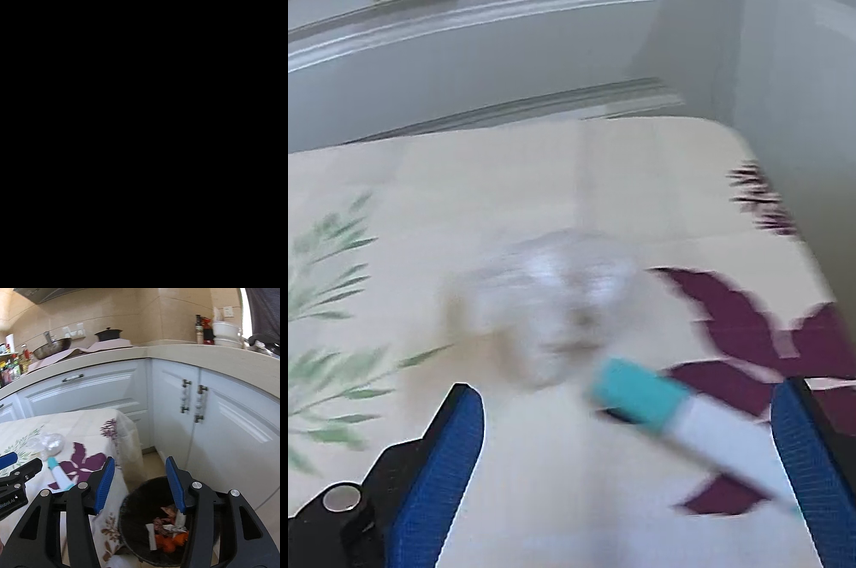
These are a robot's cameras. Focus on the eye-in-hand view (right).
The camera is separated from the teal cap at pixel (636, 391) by 17.6 cm.
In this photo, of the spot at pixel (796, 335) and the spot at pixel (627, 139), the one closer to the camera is the spot at pixel (796, 335).
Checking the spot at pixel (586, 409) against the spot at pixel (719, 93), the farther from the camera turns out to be the spot at pixel (719, 93).
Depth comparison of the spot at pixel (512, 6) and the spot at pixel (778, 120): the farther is the spot at pixel (778, 120).
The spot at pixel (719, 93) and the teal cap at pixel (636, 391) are 67.2 cm apart.
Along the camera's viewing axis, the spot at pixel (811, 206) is 63.8 cm out.
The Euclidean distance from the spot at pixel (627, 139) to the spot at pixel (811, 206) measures 41.3 cm.
